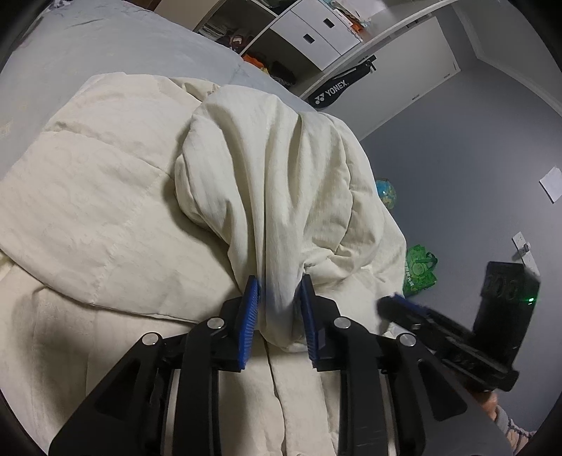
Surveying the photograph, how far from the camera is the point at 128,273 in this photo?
0.09 m

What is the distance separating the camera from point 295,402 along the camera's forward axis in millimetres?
105

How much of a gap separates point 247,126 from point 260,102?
0.03 meters

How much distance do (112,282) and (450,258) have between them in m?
1.70

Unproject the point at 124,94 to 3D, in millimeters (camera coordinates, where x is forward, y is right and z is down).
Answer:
(128, -143, -124)

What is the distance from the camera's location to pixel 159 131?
143mm

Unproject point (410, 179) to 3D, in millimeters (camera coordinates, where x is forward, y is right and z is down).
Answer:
(1630, 1141, -450)

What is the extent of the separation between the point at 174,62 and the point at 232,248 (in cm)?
41.2

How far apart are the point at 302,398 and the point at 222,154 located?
165 millimetres

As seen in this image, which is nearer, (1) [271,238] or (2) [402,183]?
(1) [271,238]

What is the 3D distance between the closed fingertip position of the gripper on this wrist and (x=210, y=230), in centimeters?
5.7

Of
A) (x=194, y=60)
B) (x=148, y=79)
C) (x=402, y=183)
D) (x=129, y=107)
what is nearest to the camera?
(x=129, y=107)

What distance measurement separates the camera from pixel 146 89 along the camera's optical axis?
15.1 centimetres

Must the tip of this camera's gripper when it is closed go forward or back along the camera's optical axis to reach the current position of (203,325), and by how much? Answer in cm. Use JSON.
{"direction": "back", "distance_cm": 5.8}

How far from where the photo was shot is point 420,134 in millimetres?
1626

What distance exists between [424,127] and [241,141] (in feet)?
7.41

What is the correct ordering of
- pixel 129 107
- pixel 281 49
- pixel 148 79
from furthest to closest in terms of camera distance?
pixel 281 49
pixel 148 79
pixel 129 107

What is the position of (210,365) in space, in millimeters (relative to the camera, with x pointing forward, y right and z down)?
(54, -22, 41)

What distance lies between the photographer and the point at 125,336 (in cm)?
6.6

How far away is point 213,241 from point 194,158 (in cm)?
5.3

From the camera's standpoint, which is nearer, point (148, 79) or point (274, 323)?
point (274, 323)

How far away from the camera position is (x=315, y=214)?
125 mm

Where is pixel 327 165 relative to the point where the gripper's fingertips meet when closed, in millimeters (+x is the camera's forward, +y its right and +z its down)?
(0, 29, -76)

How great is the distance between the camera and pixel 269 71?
4.660 feet

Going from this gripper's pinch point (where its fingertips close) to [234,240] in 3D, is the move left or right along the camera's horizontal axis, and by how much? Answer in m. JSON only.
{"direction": "left", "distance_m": 0.026}

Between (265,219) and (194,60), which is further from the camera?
(194,60)

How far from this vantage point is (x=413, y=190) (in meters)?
1.59
